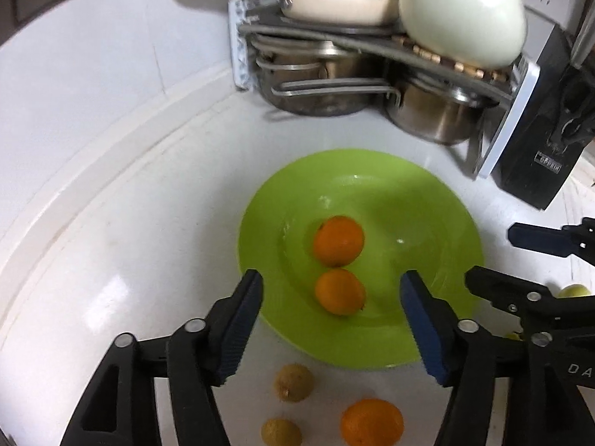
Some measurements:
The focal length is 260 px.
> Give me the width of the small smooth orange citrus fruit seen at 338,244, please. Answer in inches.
1.6 in.
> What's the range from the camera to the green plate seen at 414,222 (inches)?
9.9 in.
